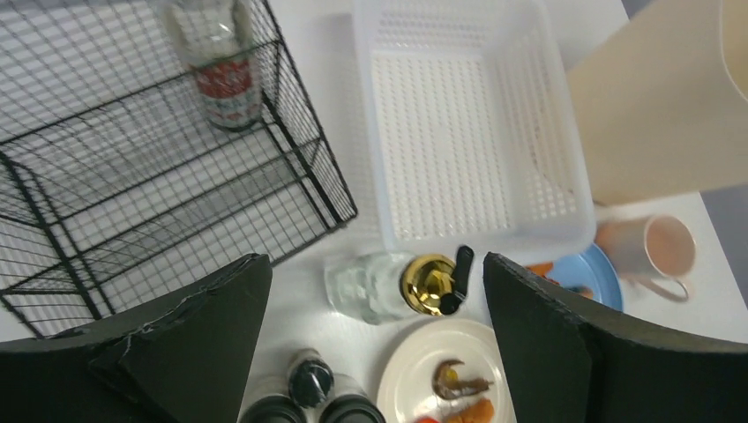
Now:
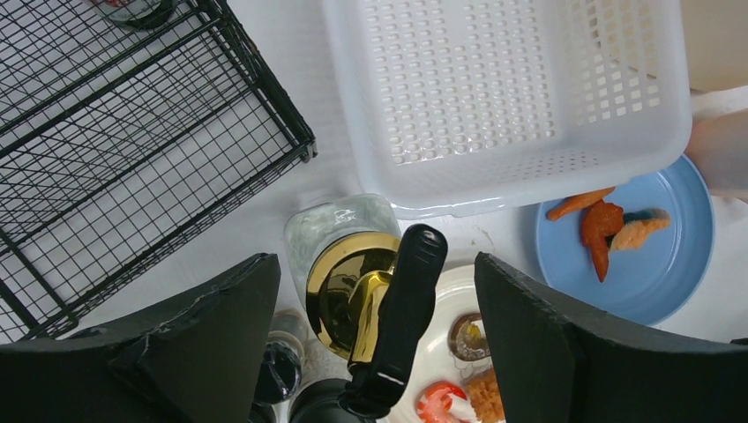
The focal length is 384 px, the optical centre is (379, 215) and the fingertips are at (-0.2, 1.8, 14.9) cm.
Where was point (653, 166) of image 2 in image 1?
[574, 249]
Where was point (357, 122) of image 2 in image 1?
[384, 206]
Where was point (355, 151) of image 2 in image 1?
[380, 219]
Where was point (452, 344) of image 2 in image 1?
[436, 385]
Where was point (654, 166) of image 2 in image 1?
[575, 249]
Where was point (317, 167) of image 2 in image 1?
[339, 237]
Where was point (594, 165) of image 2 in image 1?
[536, 246]
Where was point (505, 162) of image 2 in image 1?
[476, 243]
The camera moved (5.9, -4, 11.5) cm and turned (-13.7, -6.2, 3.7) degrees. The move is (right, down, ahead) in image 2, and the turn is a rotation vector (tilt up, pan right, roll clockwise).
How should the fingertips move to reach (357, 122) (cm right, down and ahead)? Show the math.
Same point in image 1: (384, 206)
Lens distortion: small
Corrected for the turn = (384, 206) rotated by (13.7, 6.2, -3.7) degrees = (423, 110)
Parallax in x = 423 - 357 = 66 px
Pixels from centre = 423 - 379 = 44 px
Depth = (focal length × move right - pixels from centre × move ahead) / parallax = (384 × 5.9 - 44 × 11.5) / 66 = (2265.6 - 506) / 66 = 1759.6 / 66 = 26.7 cm
Right of the camera = (x - centre x) × depth / focal length = (357 - 379) × 26.7 / 384 = -1.5 cm
Down from the camera = (y - centre y) × depth / focal length = (122 - 215) × 26.7 / 384 = -6.5 cm
From the fingertips = (right, down, depth) - fingertips = (-1.5, -6.5, 26.7) - (-0.2, 1.8, 14.9) = (-1.3, -8.3, 11.8) cm
Between the fingers? no
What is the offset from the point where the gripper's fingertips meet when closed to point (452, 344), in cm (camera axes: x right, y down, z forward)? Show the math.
Same point in image 1: (436, 385)
Lens distortion: small
Corrected for the turn = (436, 385) rotated by (13.7, 6.2, -3.7) degrees = (481, 281)
Parallax in y = 281 - 344 = -63 px
Pixels from centre = 281 - 215 = 66 px
Depth = (focal length × move down - pixels from centre × move ahead) / parallax = (384 × (-4) - 66 × 11.5) / (-63) = (-1536 - 759) / (-63) = -2295 / (-63) = 36.4 cm
Right of the camera = (x - centre x) × depth / focal length = (452 - 379) × 36.4 / 384 = 6.9 cm
Down from the camera = (y - centre y) × depth / focal length = (344 - 215) × 36.4 / 384 = 12.2 cm
From the fingertips = (right, down, depth) - fingertips = (6.9, 12.2, 36.4) - (-0.2, 1.8, 14.9) = (7.1, 10.4, 21.5) cm
Between the fingers? no
